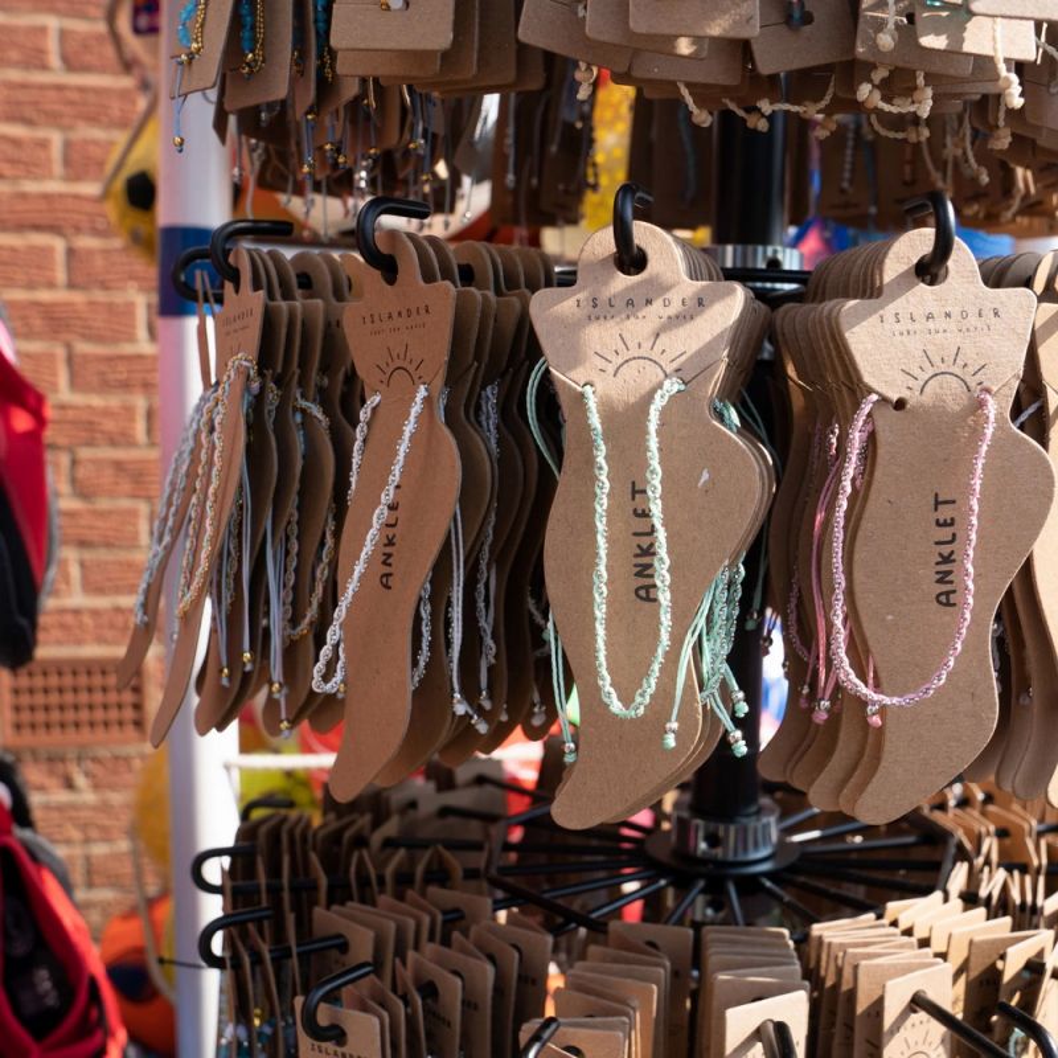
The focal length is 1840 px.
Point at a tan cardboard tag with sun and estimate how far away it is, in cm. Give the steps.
Position in the image: (638, 504)
Edges: (627, 811), (648, 229)
Size in the image = sqrt((648 - 627)**2 + (811 - 229)**2) = 582 px
Real size ~ 16.2 cm
Distance from the camera = focal length * real size / size in the image = 1840 * 16.2 / 582 = 51.2 cm
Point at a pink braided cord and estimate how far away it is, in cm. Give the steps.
Position in the image: (966, 565)
Edges: (878, 708), (981, 388)
Size in the image = sqrt((981 - 878)**2 + (708 - 388)**2) = 336 px
Real size ~ 9.2 cm
Distance from the camera = focal length * real size / size in the image = 1840 * 9.2 / 336 = 50.4 cm
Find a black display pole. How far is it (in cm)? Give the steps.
Position in the image: (743, 228)
Edges: (733, 820), (743, 122)
Size in the image = sqrt((743 - 733)**2 + (820 - 122)**2) = 698 px
Real size ~ 26.3 cm
Distance from the camera = focal length * real size / size in the image = 1840 * 26.3 / 698 = 69.3 cm
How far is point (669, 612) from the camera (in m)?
0.51
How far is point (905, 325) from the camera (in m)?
0.51
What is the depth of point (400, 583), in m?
0.55
